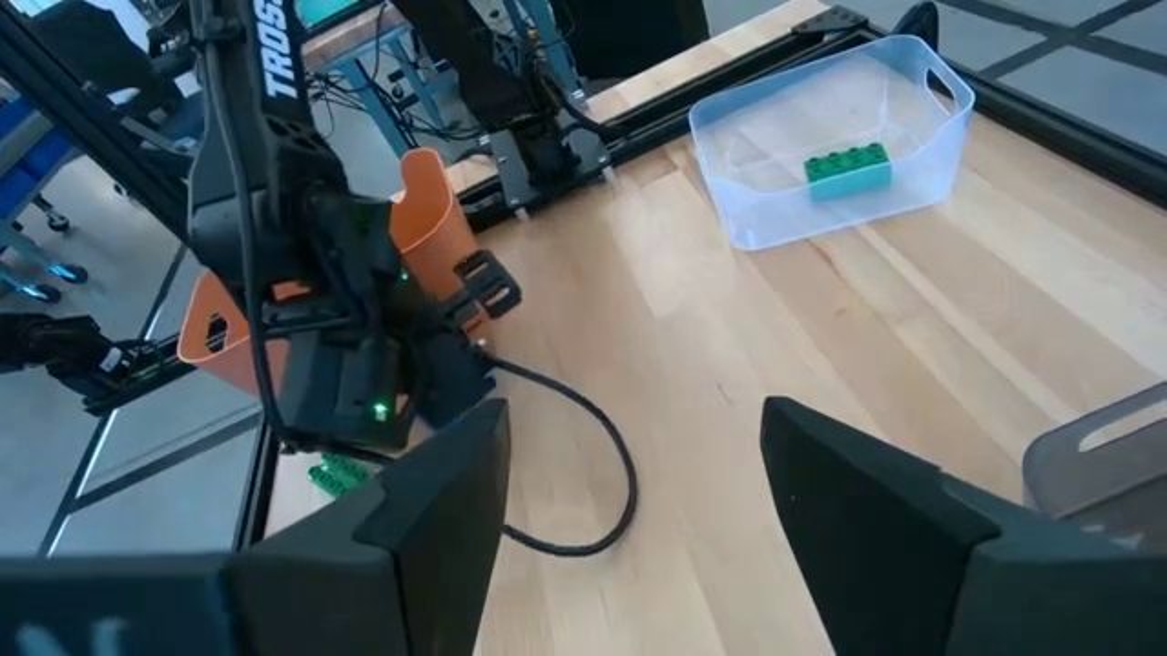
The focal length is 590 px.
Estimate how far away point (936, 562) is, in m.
0.06
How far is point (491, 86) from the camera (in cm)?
55.4
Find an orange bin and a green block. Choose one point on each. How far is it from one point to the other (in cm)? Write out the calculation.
Orange bin: at (423, 246), depth: about 47.7 cm
Green block: at (848, 172), depth: about 43.8 cm
Gap across the image: about 33.1 cm
Depth gap = 47.7 - 43.8 = 3.9 cm
Straight-line distance = sqrt(gap across the image^2 + depth gap^2) = sqrt(33.1^2 + 3.9^2) = 33.3 cm
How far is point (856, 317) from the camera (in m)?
0.42
